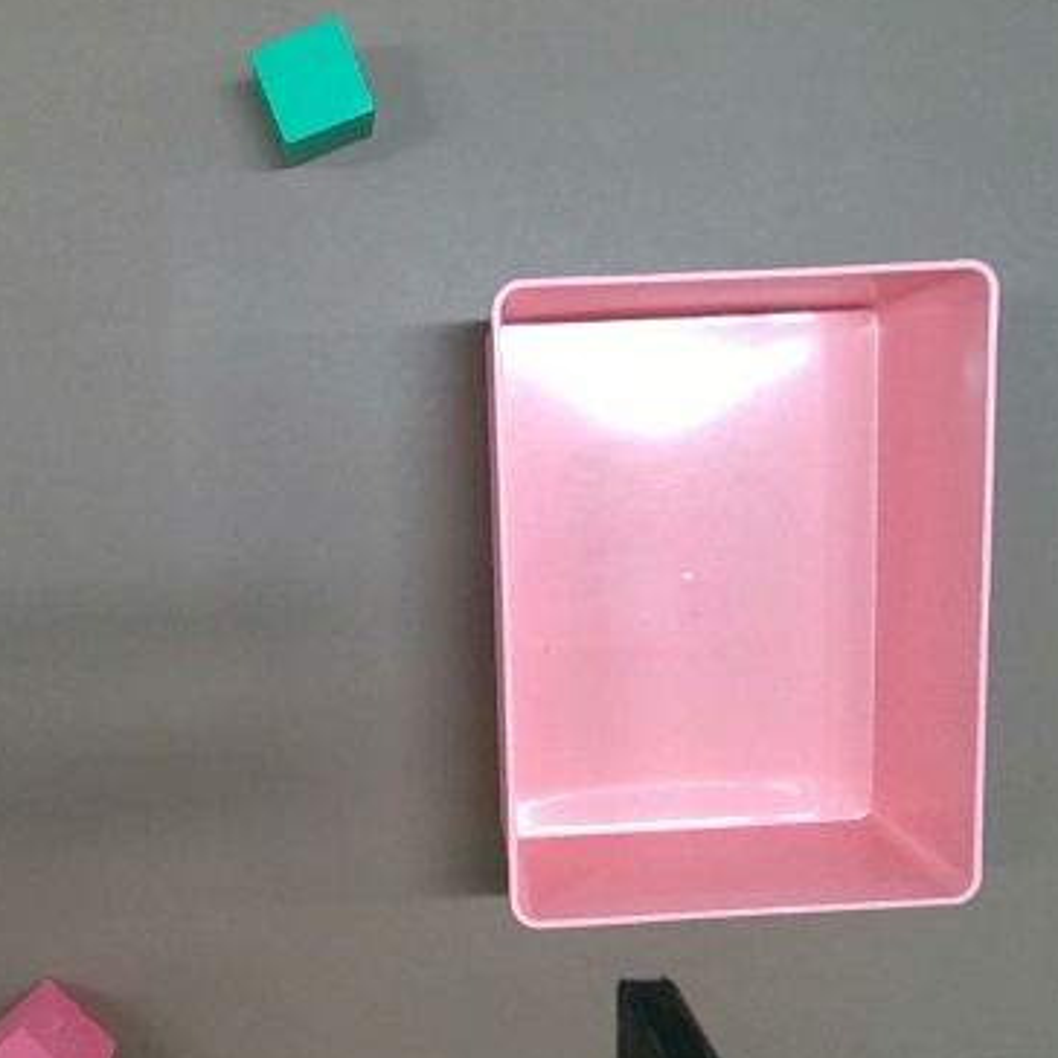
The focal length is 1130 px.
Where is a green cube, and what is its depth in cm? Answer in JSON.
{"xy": [312, 82], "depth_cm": 56.3}
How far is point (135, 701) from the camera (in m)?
0.658
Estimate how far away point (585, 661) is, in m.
0.654
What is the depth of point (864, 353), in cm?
63.0
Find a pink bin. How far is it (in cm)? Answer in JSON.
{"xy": [745, 460], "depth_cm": 63.9}
